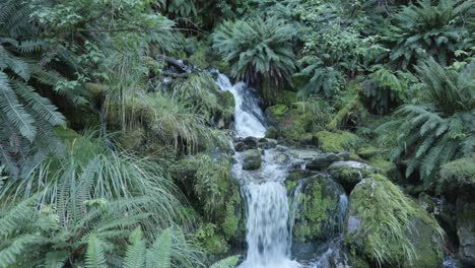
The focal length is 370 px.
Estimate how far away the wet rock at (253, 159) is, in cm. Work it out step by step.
Edge pixels: (252, 149), (252, 170)
Real span ≈ 32.8 cm
Span in the image = 170 - 149 = 21 px
Depth = focal length · real span / span in the image = 370 · 32.8 / 21 = 577.9 cm
